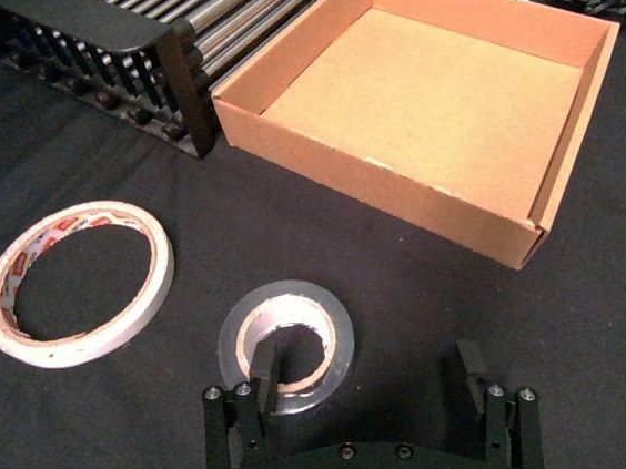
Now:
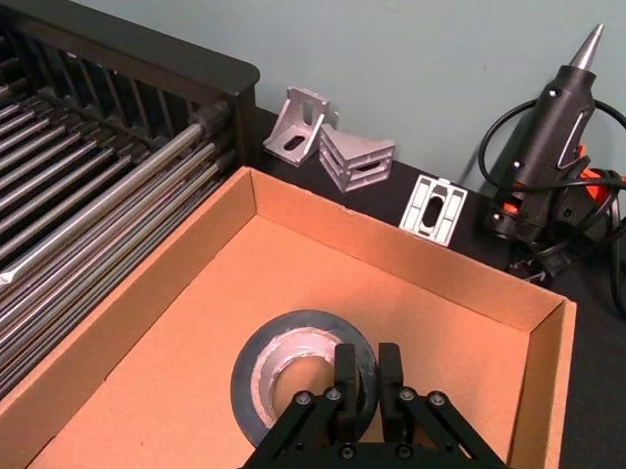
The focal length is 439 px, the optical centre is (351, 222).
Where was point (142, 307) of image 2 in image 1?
[309, 42]
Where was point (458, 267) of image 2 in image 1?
[529, 15]
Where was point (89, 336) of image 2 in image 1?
[286, 42]
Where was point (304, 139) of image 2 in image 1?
out of view
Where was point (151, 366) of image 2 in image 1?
[315, 82]
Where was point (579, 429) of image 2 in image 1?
[617, 117]
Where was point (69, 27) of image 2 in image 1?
out of view
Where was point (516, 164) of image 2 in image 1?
out of view
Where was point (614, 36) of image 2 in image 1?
out of view
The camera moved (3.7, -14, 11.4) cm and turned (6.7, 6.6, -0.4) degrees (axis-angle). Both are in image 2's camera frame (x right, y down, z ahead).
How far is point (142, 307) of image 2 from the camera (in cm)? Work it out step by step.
Same point in image 1: (309, 42)
Lens distortion: small
Without the rotation = (309, 42) rotated by (-6.7, -6.6, 0.4) degrees = (261, 97)
Disparity in y = 97 − 307 = -210 px
Pixels from centre = 97 − 222 = -125 px
Depth = (focal length × move down − pixels from centre × move ahead) ÷ disparity = (439 × (-14) − (-125) × 11.4) ÷ (-210) = (-6146 − (-1425)) ÷ (-210) = -4721 ÷ (-210) = 22.5 cm
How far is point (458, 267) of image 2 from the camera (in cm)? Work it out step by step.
Same point in image 1: (529, 15)
Lens distortion: small
Without the rotation = (529, 15) rotated by (-6.7, -6.6, 0.4) degrees = (467, 82)
Disparity in y = 82 − 267 = -185 px
Pixels from centre = 82 − 222 = -140 px
Depth = (focal length × move down − pixels from centre × move ahead) ÷ disparity = (439 × (-14) − (-140) × 11.4) ÷ (-185) = (-6146 − (-1596)) ÷ (-185) = -4550 ÷ (-185) = 24.6 cm
